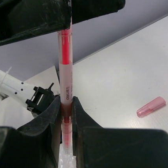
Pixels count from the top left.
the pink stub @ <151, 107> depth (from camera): 17in
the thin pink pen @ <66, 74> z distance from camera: 5in
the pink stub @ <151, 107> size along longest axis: 3in
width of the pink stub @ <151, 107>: 1in
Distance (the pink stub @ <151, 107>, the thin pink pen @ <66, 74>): 16in
